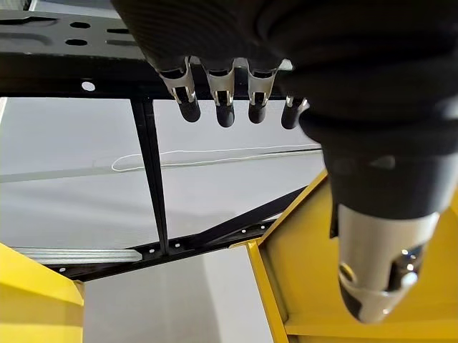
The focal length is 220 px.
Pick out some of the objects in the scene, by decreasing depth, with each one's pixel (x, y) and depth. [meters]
yellow metal cabinet: [294, 263]; 0.396 m
yellow metal cabinet: [39, 304]; 0.254 m
black metal frame: [42, 54]; 0.128 m

